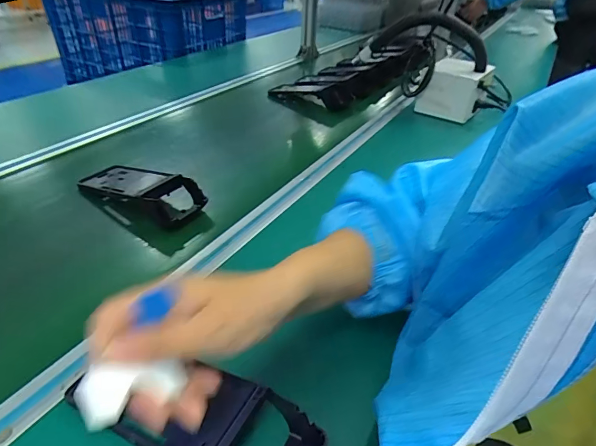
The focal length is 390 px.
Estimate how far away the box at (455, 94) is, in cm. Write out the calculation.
Opposite edges: (416, 99), (474, 114)
Actual size ≈ 13.7 cm
Apparent size = √((474 − 416)² + (114 − 99)²) = 60 px
Depth = focal length × actual size ÷ apparent size = 390 × 13.7 ÷ 60 = 89.0 cm
